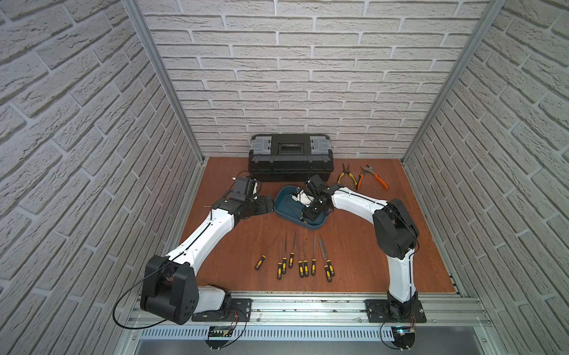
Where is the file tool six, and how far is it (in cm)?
(305, 273), 82.4 cm
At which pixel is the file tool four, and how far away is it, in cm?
(292, 253), 88.0 cm
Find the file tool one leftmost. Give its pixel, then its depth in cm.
(258, 266), 84.6 cm
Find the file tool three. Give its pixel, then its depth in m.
(284, 259), 0.862 m
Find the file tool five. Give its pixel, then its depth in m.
(301, 267), 0.842 m
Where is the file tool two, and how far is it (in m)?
(280, 264), 0.852 m
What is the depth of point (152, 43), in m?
0.793
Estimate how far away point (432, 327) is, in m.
0.728
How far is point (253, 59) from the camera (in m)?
0.857
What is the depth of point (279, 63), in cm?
86.6
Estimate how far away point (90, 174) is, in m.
0.577
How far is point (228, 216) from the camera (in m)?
0.562
